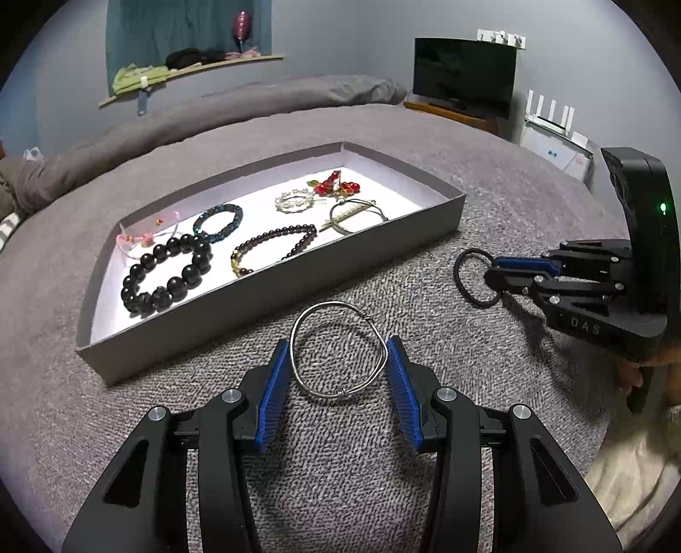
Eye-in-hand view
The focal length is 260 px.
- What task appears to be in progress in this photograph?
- Sorting bracelets and bands
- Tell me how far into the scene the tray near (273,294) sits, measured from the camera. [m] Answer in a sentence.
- It's roughly 0.137 meters from the lens.
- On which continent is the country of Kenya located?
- Kenya is located in Africa.
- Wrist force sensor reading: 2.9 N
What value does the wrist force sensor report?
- The wrist force sensor reports 2.9 N.
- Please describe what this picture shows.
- A gripper with blue pads is positioned around a silver-coloured bangle on a grey textured surface, beside a shallow grey box of bracelets, while a second black gripper holds a black band at the right.
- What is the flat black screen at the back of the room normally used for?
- It is normally used for displaying video or other visual content.
